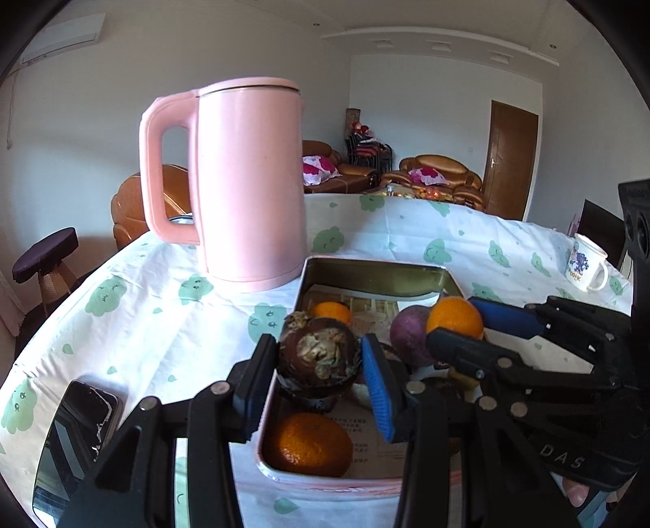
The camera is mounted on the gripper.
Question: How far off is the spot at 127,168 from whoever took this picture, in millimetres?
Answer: 1505 millimetres

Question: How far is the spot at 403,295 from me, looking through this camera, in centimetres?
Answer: 26.4 centimetres

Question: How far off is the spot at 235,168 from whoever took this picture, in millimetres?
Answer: 211 millimetres

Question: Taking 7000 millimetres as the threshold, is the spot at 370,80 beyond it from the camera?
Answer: no

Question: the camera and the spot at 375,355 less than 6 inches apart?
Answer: yes

